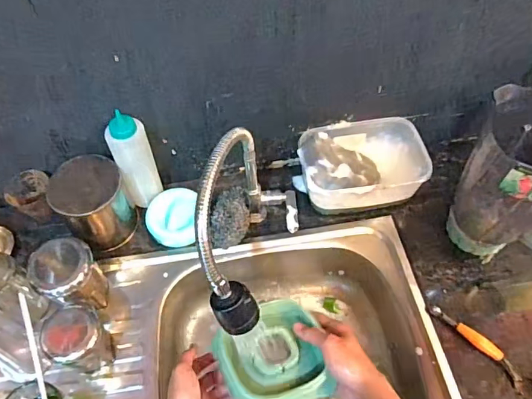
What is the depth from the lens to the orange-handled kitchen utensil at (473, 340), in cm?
62.6
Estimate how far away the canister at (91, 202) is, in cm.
72.8
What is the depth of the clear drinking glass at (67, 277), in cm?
65.2
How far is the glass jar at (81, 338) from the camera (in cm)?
61.5
